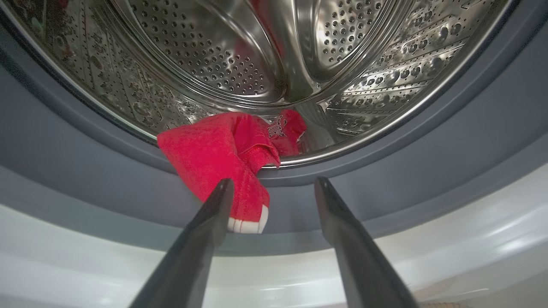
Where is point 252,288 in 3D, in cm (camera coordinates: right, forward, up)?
(-2.0, 18.6, -12.8)

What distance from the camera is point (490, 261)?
154mm

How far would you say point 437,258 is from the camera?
0.168m

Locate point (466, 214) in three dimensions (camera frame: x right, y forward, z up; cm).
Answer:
(12.9, 13.6, -4.5)

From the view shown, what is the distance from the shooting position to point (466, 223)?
14.2 cm

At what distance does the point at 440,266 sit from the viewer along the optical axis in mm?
169

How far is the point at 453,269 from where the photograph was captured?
16.6 cm

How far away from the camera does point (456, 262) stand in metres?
0.164

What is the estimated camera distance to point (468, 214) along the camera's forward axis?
5.34 inches

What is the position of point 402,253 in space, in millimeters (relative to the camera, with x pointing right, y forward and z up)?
(103, 166, -85)

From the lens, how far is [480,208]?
132 millimetres

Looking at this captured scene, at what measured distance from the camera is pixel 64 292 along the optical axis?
0.138 meters
